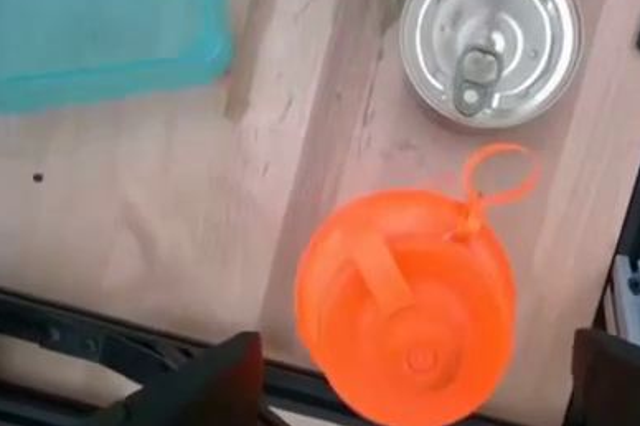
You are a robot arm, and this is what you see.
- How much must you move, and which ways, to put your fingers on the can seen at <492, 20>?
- right 4.8 centimetres; up 7.3 centimetres; forward 17.6 centimetres
